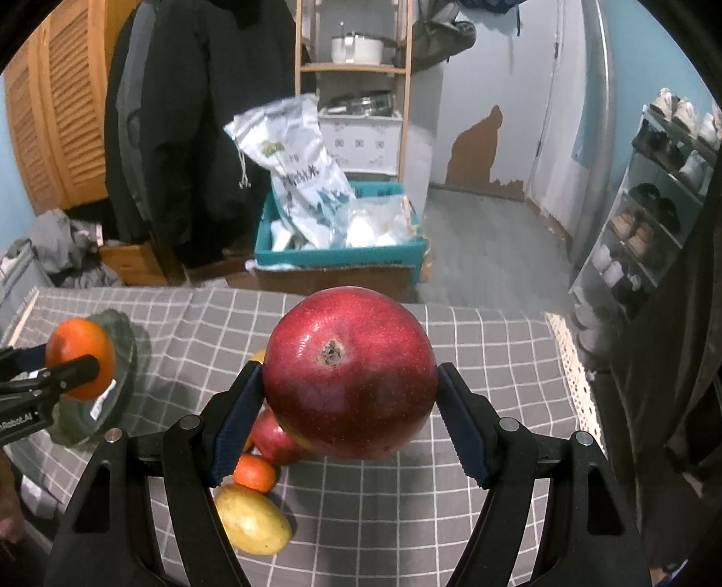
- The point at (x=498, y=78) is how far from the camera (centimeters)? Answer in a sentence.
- By my estimate, the point at (x=498, y=78) is 107.1 centimeters from the camera.
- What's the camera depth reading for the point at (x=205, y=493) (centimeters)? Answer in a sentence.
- The point at (x=205, y=493) appears at a camera distance of 4.6 centimeters.
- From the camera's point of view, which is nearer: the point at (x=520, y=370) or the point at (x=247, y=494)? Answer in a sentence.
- For the point at (x=520, y=370) versus the point at (x=247, y=494), closer to the camera is the point at (x=247, y=494).
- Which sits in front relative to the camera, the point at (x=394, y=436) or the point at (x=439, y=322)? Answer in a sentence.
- Looking at the point at (x=394, y=436) and the point at (x=439, y=322), the camera sits closer to the point at (x=394, y=436).
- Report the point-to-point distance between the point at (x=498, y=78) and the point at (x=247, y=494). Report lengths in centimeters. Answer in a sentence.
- The point at (x=498, y=78) and the point at (x=247, y=494) are 182.1 centimeters apart.
